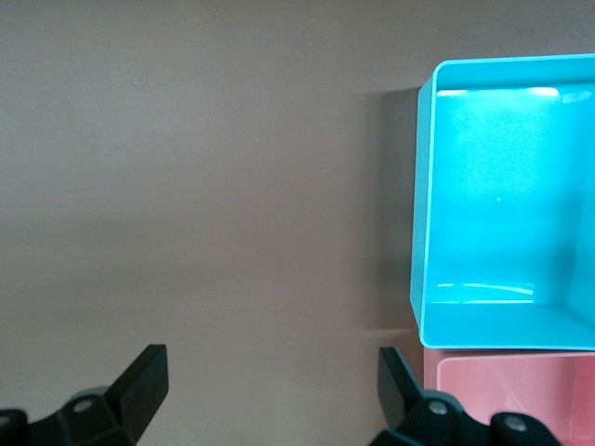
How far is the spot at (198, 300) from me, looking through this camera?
The depth is 537 mm.
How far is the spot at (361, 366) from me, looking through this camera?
The depth is 547 mm.
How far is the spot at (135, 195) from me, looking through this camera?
The depth is 504 mm.
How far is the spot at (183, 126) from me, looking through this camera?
The depth is 477 mm.
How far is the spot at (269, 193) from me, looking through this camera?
The depth is 492 mm.
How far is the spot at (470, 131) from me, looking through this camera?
The depth is 459 mm.
